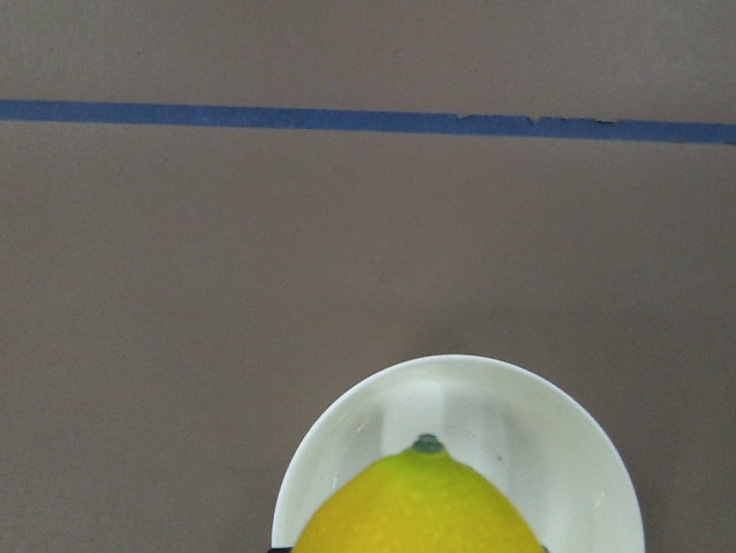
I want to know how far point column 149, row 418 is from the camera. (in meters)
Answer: Approx. 0.225 meters.
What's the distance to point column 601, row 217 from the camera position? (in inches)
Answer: Approx. 9.3 inches.
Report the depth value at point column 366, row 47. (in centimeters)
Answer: Approx. 24.6 centimeters.
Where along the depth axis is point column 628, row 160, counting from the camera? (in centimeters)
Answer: Approx. 23.8 centimeters.
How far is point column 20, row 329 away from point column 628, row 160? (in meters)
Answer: Approx. 0.274 meters.
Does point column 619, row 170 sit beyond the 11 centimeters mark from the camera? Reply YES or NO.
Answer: YES.
